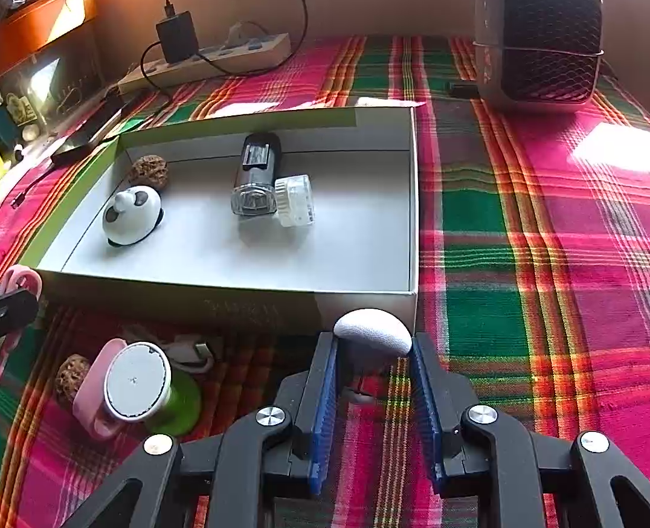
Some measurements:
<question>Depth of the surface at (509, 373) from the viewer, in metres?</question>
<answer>Approximately 0.137 metres</answer>
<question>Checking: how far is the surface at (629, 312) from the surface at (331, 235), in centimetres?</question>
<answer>Approximately 16.5 centimetres</answer>
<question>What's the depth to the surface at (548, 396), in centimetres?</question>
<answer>Approximately 12.6 centimetres</answer>
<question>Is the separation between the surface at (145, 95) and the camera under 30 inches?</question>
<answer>Yes</answer>
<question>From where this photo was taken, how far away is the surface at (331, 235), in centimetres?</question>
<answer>Approximately 20.1 centimetres</answer>
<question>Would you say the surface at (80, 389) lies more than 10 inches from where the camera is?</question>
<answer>No</answer>
